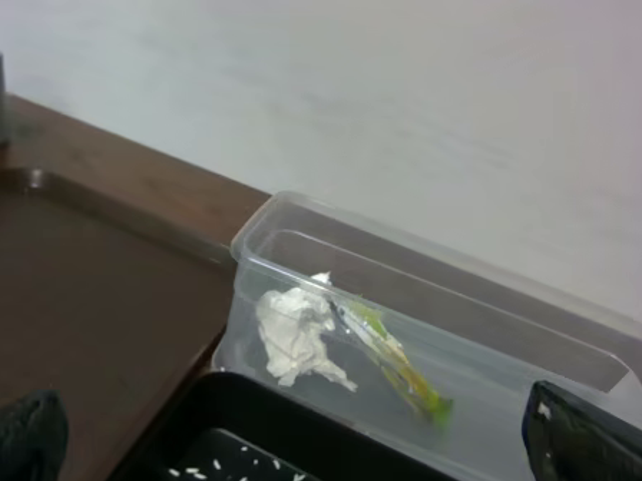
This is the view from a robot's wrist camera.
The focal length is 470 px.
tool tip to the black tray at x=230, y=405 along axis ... 15.0 centimeters.
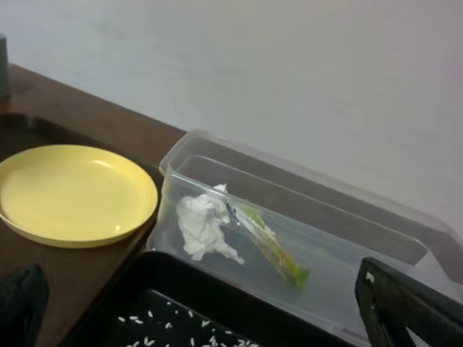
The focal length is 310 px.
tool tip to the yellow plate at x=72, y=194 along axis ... 25.5 centimeters.
